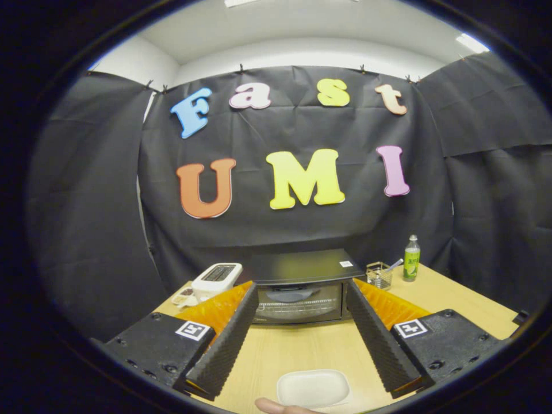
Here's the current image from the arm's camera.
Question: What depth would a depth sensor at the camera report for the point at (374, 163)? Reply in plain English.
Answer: The point at (374, 163) sits about 82.0cm away.

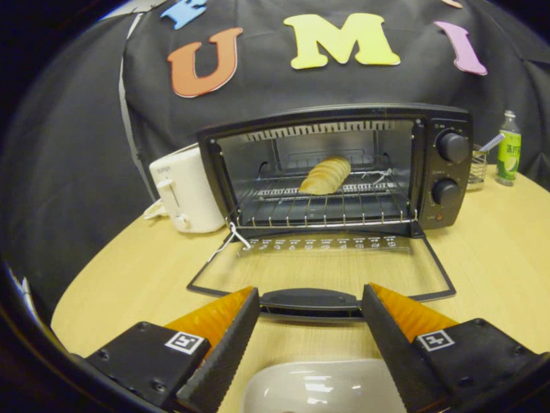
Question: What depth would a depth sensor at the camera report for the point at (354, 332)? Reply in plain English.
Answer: The point at (354, 332) sits about 14.9cm away.

